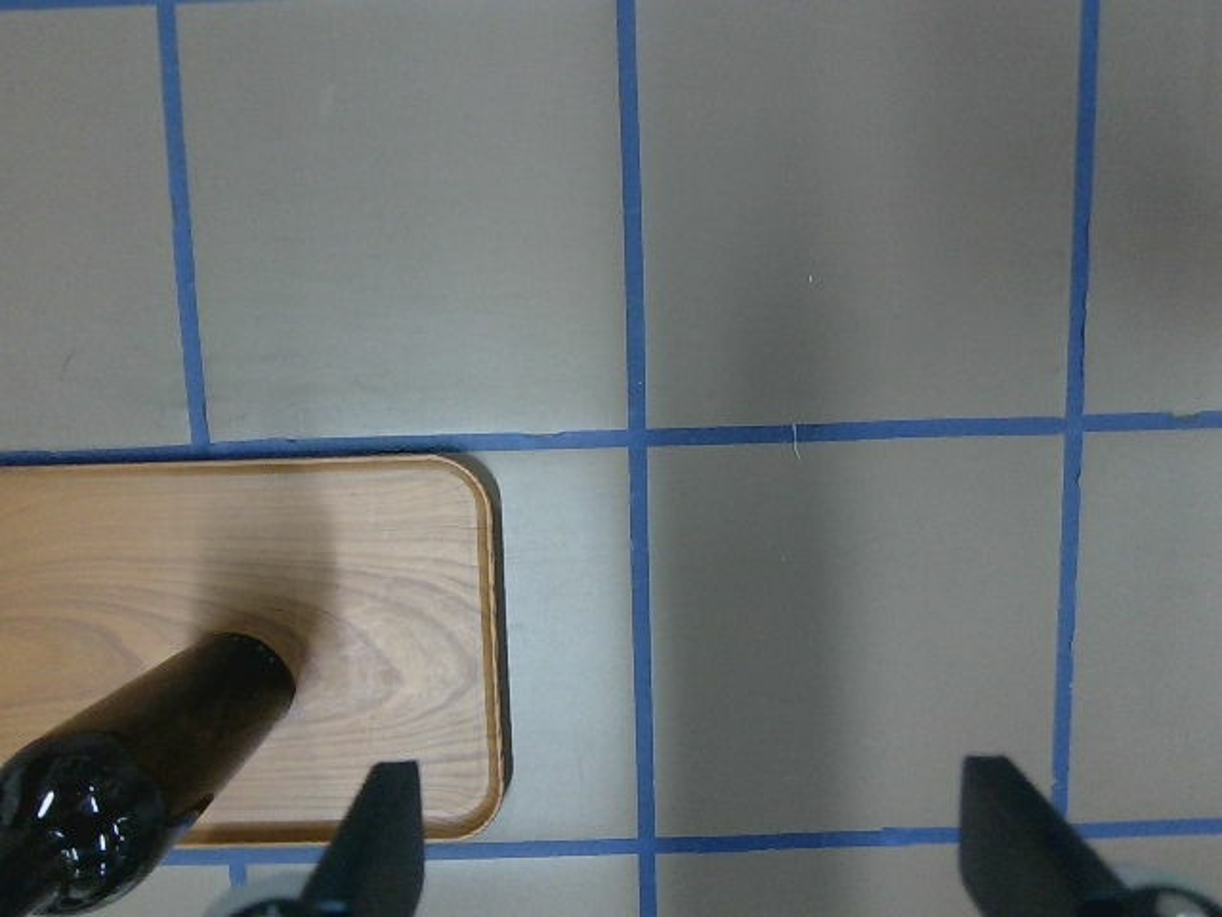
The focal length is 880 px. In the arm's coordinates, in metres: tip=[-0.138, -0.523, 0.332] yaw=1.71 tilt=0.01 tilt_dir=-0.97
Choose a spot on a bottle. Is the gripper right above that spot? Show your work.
Bottle: pixel (100, 793)
Where the gripper would land: (643, 497)
Error right in the picture ≈ -0.215 m
Error up in the picture ≈ -0.088 m
Picture right, in the arm's axes = (cos(yaw), sin(yaw)) = (cos(1.71), sin(1.71)) = (-0.139, 0.990)
Picture up, in the arm's axes = (-sin(yaw), cos(yaw)) = (-0.990, -0.139)
Move = error right · picture right + error up · picture up = -0.215 · (-0.139, 0.990) + (-0.088) · (-0.990, -0.139) = (0.117, -0.201) m
Target = tip + move = (-0.138, -0.523) + (0.117, -0.201) = (-0.021, -0.724) m
Length of the move = √(0.117² + (-0.201)²) = 0.233 m
Lined up (within 0.02 m)? 0.233 ≥ 0.02, so no
